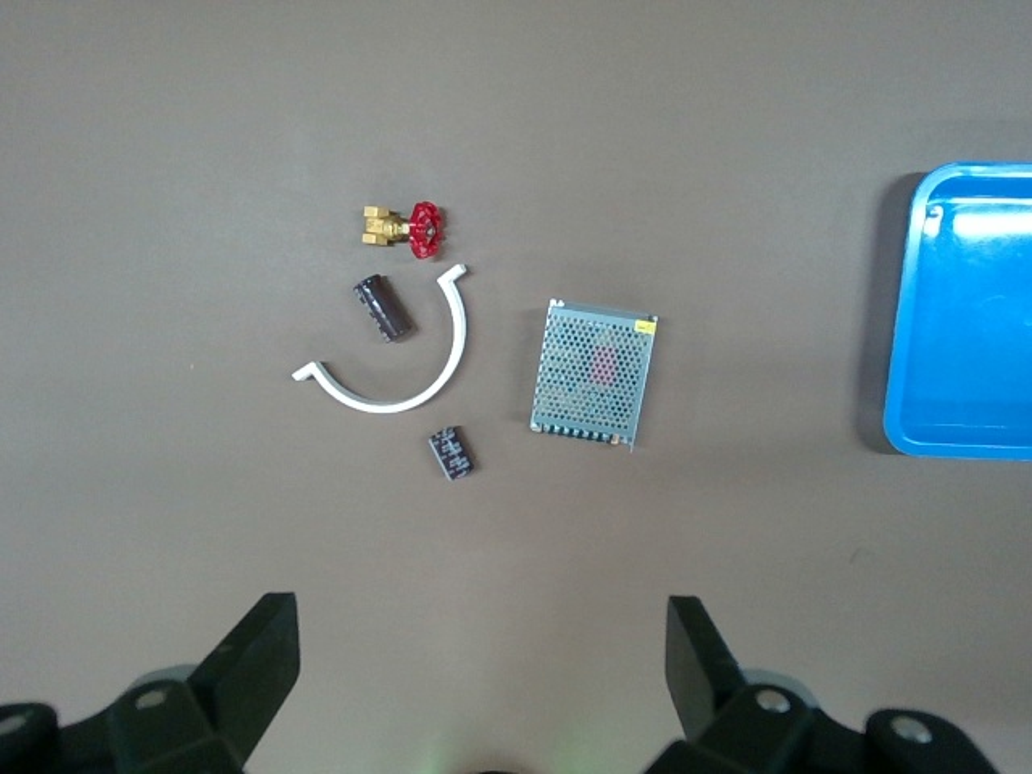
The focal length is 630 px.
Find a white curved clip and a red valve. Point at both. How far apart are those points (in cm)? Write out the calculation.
White curved clip: at (316, 371), depth ≈ 60.8 cm
Red valve: at (424, 224), depth ≈ 56.1 cm
Gap in the image plane ≈ 17.2 cm
Depth gap = 60.8 - 56.1 = 4.7 cm
Total distance = sqrt(gap in the image plane^2 + depth gap^2) = sqrt(17.2^2 + 4.7^2) = 17.8 cm
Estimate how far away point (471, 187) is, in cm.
59.2
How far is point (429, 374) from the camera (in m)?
0.63
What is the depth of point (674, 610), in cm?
13.9
